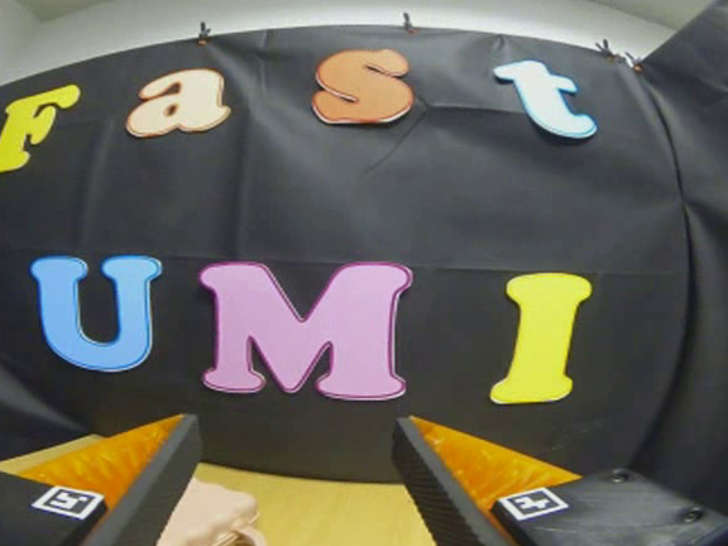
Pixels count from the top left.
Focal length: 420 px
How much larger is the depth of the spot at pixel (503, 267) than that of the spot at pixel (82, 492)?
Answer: approx. 650 millimetres
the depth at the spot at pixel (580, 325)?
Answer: approx. 707 millimetres
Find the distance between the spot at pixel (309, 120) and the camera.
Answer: approx. 739 millimetres
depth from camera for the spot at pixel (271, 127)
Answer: approx. 729 millimetres
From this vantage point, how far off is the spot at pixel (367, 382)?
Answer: approx. 683 millimetres
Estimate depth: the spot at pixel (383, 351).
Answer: approx. 686 millimetres
